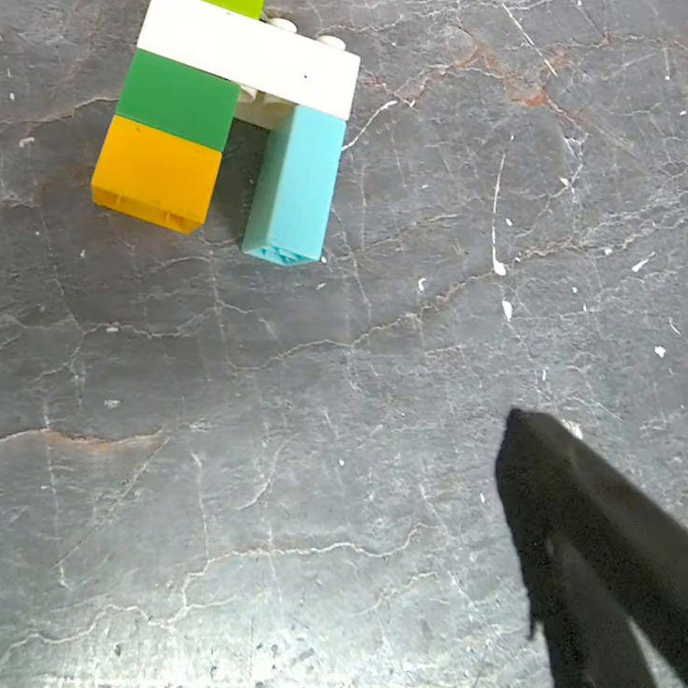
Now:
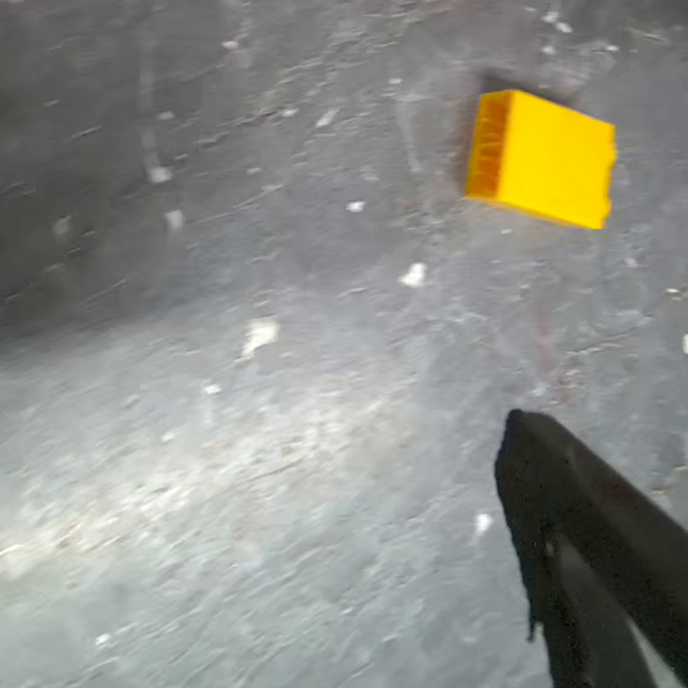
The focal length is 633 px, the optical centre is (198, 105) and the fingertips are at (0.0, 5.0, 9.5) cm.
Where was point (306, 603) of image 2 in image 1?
out of view
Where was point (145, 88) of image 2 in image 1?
[496, 196]
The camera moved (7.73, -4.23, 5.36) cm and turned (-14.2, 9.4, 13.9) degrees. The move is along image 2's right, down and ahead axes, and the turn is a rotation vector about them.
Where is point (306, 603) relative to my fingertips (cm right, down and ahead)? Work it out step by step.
Same point in image 1: out of view, so can't triangulate
Depth by eye ≈ 17.3 cm
Right of the camera ≈ 2.9 cm
Down from the camera ≈ 12.8 cm
From the fingertips = (right, down, depth) - fingertips = (2.9, 12.8, 17.3) - (0.0, 5.0, 9.5) = (2.9, 7.8, 7.8) cm
Would the fingertips close on that exact spot? no
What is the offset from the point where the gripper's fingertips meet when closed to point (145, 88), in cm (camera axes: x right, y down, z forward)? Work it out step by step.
Same point in image 1: (496, 196)
Lens distortion: small
Corrected for the turn = (496, 196) rotated by (14.2, -9.4, -13.9) degrees = (373, -20)
Parallax in x = 373 - 145 = 228 px
Pixels from centre = 373 - 198 = 175 px
Depth = (focal length * move right - pixels from centre * move ahead) / parallax = (633 * 7.73 - 175 * 5.36) / 228 = (4893.09 - 938) / 228 = 3955.09 / 228 = 17.3 cm
Right of the camera = (x - centre x) * depth / focal length = (145 - 198) * 17.3 / 633 = -1.4 cm
Down from the camera = (y - centre y) * depth / focal length = (88 - 105) * 17.3 / 633 = -0.5 cm
From the fingertips = (right, down, depth) - fingertips = (-1.4, -0.5, 17.3) - (0.0, 5.0, 9.5) = (-1.4, -5.5, 7.8) cm
Would the fingertips close on that exact spot? no
